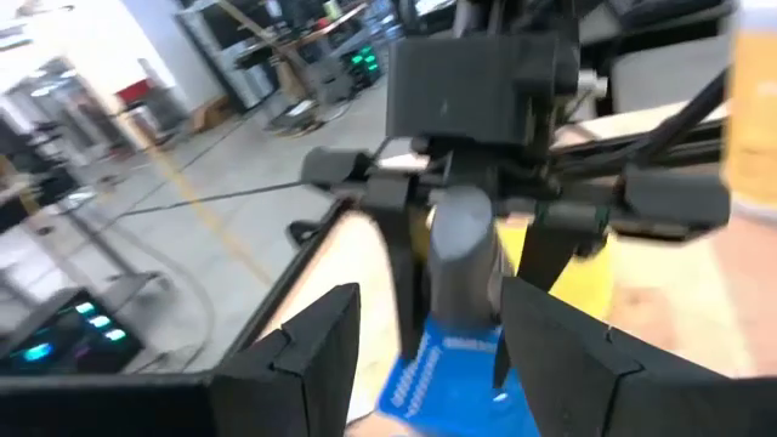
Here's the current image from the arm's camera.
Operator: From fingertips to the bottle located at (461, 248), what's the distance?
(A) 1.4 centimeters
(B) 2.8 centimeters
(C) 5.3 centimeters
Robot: B
